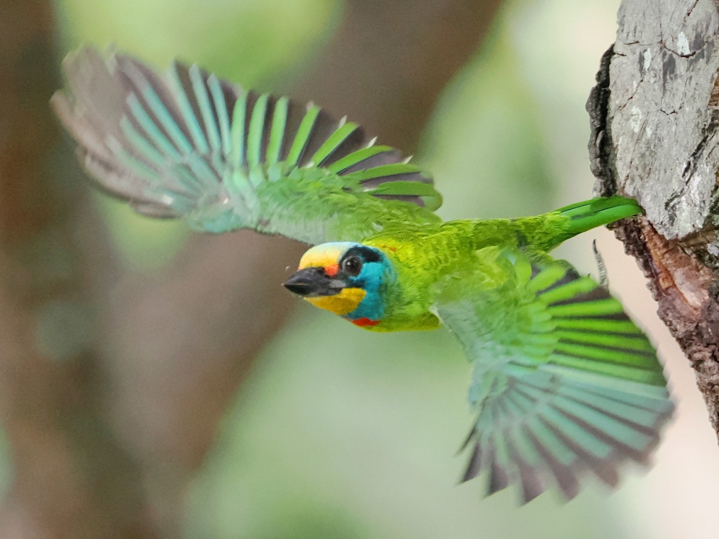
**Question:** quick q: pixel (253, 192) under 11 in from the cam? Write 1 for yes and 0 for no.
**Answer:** 0

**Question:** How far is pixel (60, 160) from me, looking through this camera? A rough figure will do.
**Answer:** 25 in

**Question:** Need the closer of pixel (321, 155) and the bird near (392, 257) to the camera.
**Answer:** the bird near (392, 257)

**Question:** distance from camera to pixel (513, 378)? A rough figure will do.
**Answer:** 15 in

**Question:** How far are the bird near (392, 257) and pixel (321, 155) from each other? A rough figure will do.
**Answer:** 4 in

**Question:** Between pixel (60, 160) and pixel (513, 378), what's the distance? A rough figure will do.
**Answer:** 14 in

